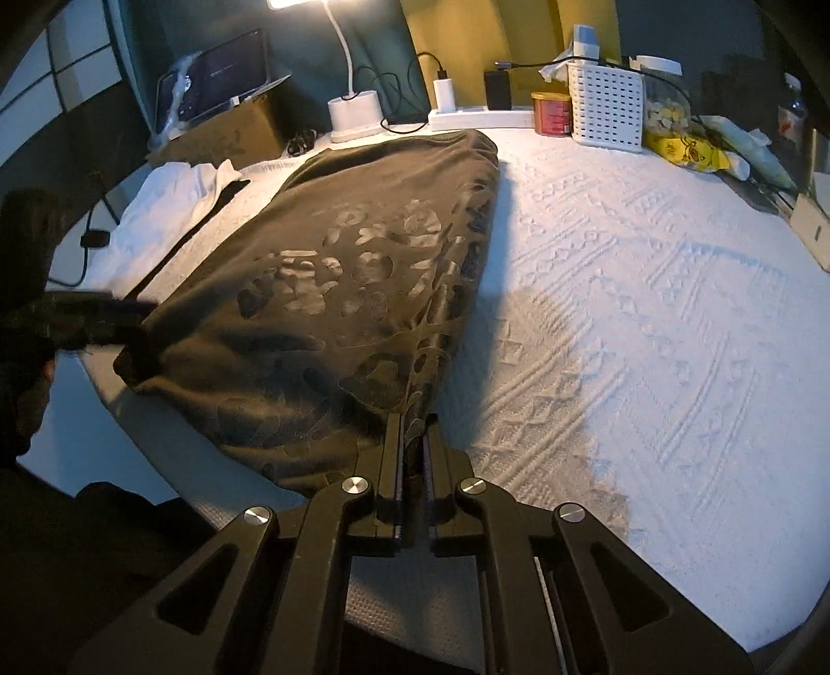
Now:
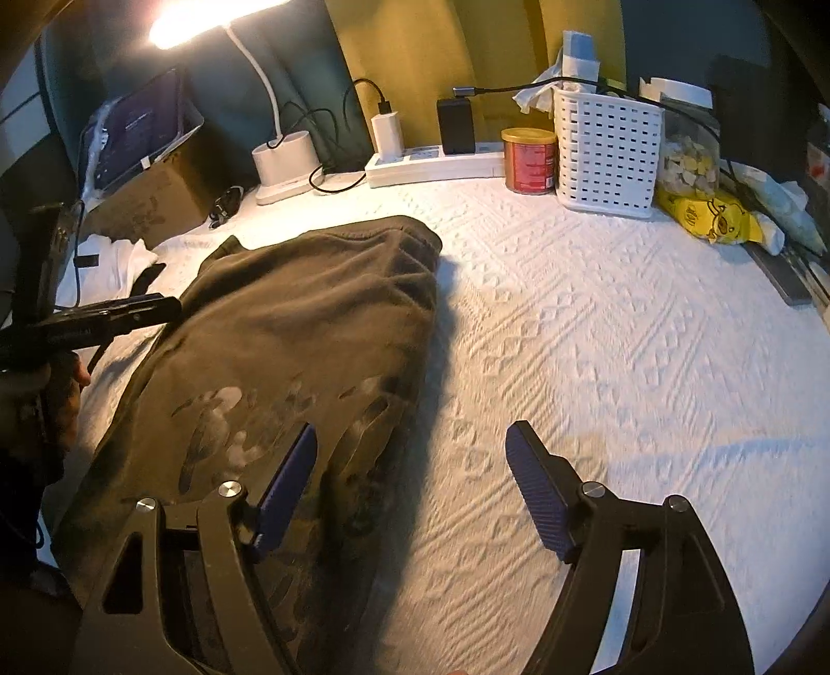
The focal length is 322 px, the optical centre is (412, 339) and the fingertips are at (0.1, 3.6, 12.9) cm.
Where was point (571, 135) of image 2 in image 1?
[580, 92]
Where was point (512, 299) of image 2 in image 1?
[545, 177]
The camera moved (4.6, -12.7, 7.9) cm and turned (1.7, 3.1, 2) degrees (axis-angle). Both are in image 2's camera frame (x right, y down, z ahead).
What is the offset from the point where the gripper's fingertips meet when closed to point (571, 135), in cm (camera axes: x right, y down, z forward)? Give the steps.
Same point in image 1: (580, 92)
Lens distortion: too large to triangulate
Depth ~ 20.2 cm
Right of the camera ~ 13.2 cm
Down from the camera ~ -16.8 cm
From the fingertips = (right, down, depth) - fingertips = (13.2, -16.8, 20.2) - (0.1, 3.6, 12.9) = (13.1, -20.4, 7.3) cm
Between the fingers? no
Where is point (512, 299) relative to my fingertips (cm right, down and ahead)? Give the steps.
Same point in image 1: (545, 177)
Lens distortion: too large to triangulate
Depth ~ 19.1 cm
Right of the camera ~ 6.2 cm
Down from the camera ~ -2.4 cm
From the fingertips = (right, down, depth) - fingertips = (6.2, -2.4, 19.1) - (0.1, 3.6, 12.9) = (6.1, -6.0, 6.2) cm
Between the fingers? no
